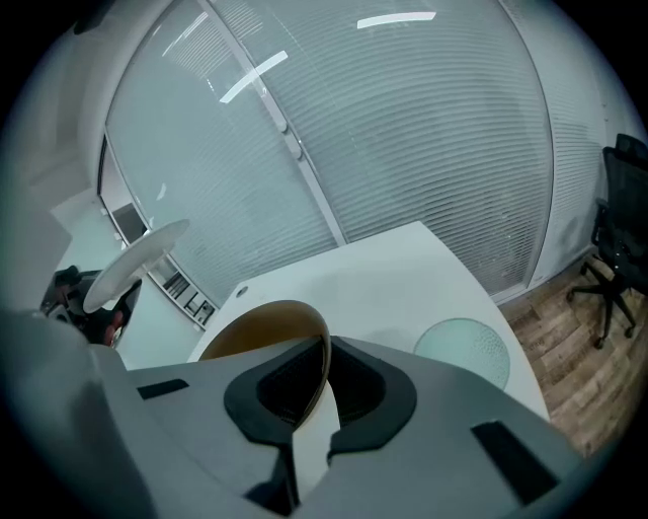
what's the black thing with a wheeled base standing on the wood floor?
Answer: it's a black office chair.
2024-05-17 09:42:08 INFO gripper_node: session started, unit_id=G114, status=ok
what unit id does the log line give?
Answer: the unit id is G114.
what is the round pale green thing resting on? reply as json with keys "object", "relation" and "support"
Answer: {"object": "round pale green disc", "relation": "on", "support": "white table"}
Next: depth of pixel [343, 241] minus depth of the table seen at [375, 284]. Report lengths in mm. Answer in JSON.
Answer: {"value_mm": 254}
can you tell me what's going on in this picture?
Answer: a gripper is holding a curved object, tan on the inside and white on the outside, over a white table in an office with big glass panels and blinds.
